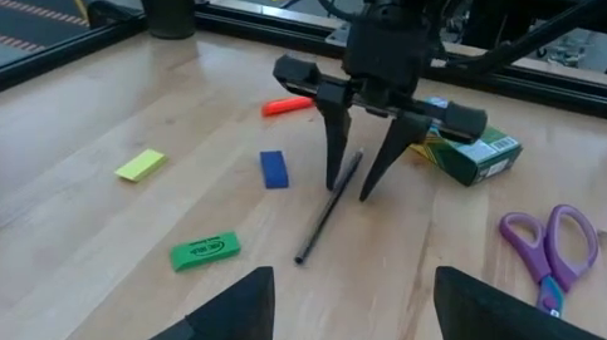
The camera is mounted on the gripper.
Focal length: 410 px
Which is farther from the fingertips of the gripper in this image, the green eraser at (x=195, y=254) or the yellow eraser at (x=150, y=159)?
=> the yellow eraser
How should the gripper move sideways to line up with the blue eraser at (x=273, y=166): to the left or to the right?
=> left
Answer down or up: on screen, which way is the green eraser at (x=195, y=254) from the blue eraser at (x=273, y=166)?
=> down
